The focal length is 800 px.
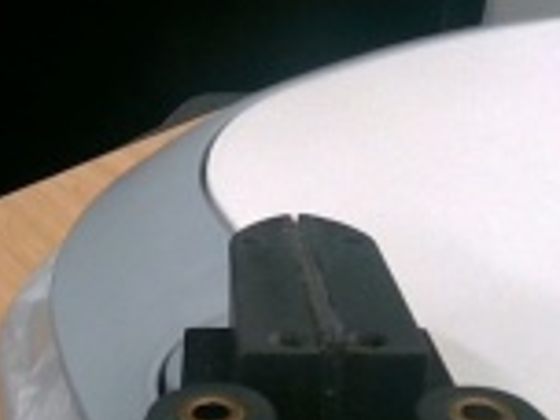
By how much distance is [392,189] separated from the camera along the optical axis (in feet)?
0.505

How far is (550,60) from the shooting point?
0.662 feet

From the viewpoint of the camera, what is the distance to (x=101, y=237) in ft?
0.494

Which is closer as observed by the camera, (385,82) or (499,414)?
(499,414)

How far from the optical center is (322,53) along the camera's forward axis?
1643 millimetres

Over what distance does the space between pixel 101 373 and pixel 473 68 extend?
0.122 m

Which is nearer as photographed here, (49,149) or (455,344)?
(455,344)

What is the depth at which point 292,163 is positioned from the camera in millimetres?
163

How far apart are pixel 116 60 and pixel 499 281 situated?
128.4cm

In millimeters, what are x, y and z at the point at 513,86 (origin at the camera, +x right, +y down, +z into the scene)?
(53, -28, 190)

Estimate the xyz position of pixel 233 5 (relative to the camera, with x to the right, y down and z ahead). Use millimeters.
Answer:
(-86, -366, 1450)

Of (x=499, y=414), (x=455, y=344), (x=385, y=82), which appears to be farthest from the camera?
(x=385, y=82)

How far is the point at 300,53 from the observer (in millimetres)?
1607

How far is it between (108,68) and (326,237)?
129.3cm

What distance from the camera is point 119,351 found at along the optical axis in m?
0.123

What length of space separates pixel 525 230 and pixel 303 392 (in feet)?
0.249

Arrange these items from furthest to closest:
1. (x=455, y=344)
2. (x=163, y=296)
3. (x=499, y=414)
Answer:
(x=163, y=296), (x=455, y=344), (x=499, y=414)

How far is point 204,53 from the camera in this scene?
1.459 metres

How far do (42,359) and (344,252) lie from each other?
0.203ft

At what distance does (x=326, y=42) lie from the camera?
164.0 centimetres

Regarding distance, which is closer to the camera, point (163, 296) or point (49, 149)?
point (163, 296)

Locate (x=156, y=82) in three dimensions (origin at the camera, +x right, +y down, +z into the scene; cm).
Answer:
(-22.2, -22.5, 142.5)

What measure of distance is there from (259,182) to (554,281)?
0.057 m
